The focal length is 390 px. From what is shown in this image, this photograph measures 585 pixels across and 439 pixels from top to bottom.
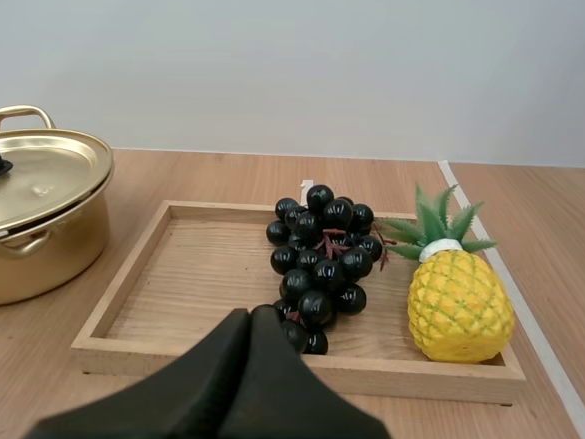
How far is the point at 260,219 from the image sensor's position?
35.0 centimetres

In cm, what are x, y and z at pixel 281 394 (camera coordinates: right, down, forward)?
(-0.2, 2.8, 6.2)

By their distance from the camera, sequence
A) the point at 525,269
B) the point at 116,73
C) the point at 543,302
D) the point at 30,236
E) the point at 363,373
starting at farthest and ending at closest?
the point at 116,73 → the point at 525,269 → the point at 543,302 → the point at 30,236 → the point at 363,373

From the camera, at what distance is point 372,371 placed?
0.22m

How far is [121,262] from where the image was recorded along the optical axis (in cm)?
32.4

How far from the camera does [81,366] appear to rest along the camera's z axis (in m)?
0.24

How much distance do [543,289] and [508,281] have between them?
0.085 ft

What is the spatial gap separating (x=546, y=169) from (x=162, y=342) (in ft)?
1.54

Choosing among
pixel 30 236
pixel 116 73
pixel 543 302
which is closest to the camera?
pixel 30 236

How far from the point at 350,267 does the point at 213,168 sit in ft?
0.86

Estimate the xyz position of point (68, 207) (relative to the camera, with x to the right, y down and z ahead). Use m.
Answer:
(-0.153, -0.008, 0.265)

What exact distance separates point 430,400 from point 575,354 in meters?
0.11

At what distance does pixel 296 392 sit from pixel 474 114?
456 mm

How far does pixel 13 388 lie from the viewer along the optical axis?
0.760 feet

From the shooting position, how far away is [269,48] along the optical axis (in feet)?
1.35

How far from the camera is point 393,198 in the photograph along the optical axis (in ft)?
1.35

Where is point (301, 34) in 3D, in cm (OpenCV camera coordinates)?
(0.9, -19.3, 40.2)

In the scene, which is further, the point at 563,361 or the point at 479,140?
the point at 479,140

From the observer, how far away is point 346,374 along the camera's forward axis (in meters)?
0.22

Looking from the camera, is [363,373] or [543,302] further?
[543,302]

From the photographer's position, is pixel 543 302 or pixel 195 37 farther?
pixel 195 37

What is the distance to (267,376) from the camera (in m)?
0.07

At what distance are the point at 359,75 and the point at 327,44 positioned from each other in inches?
1.90
